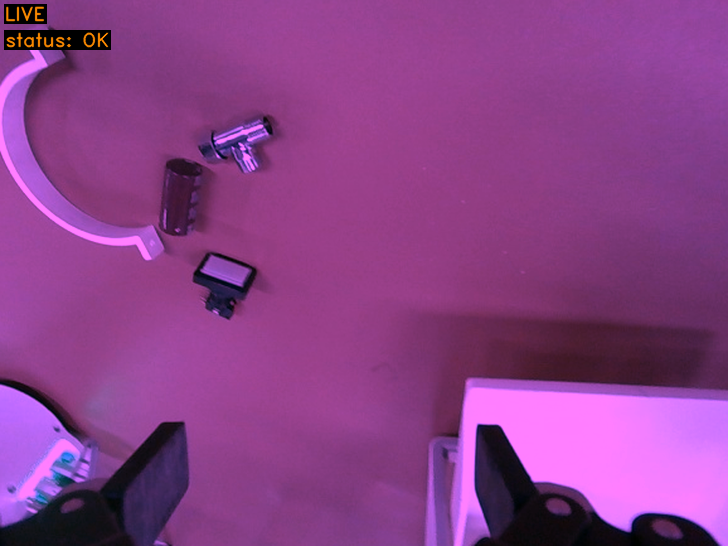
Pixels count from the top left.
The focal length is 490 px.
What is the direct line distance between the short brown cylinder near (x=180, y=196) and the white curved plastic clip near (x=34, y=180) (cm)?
approx. 14.5 cm
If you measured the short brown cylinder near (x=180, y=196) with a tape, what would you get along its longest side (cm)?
approx. 6.5 cm
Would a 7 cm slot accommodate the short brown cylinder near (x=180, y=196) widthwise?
yes
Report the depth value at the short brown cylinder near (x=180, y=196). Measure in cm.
approx. 40.5 cm
